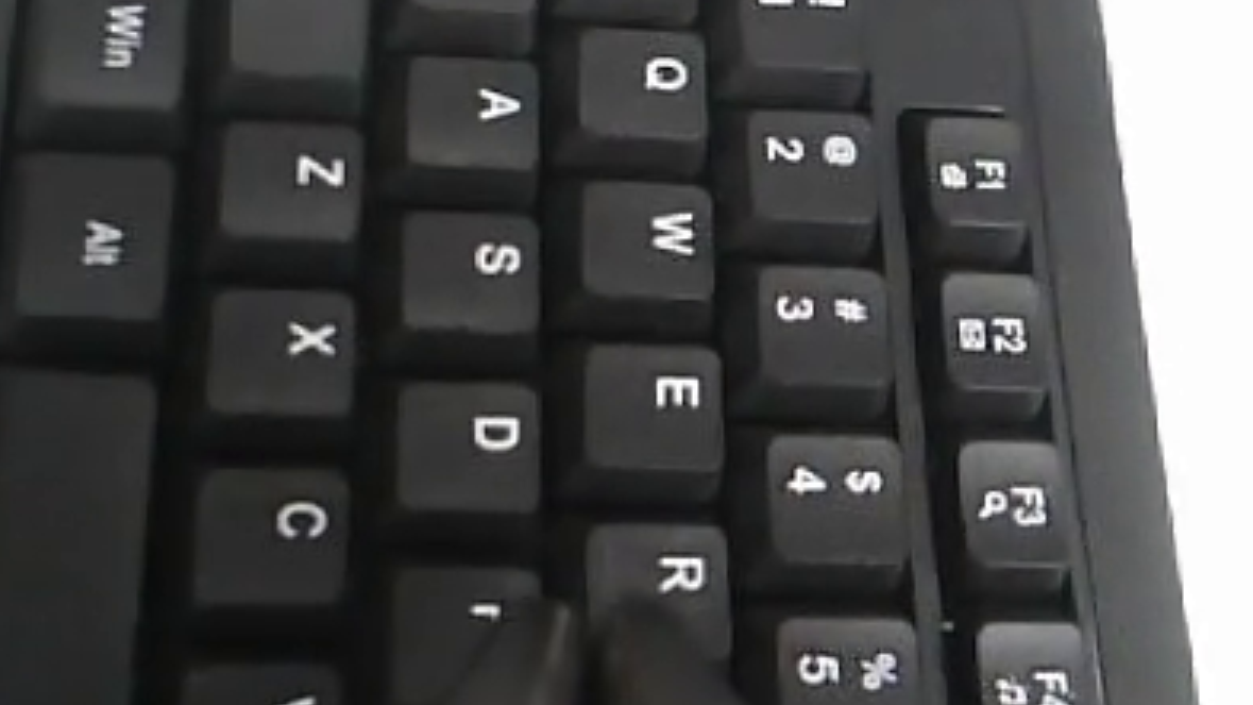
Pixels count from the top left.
If the camera pans right, does the keyboard at 403,202 leave the frame earlier or later than whatever is at the centre right now? Return JSON.
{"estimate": "earlier"}
To put the keyboard at 403,202 at the image centre by turning the camera, should the camera turn right or left? Return JSON.
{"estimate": "left"}
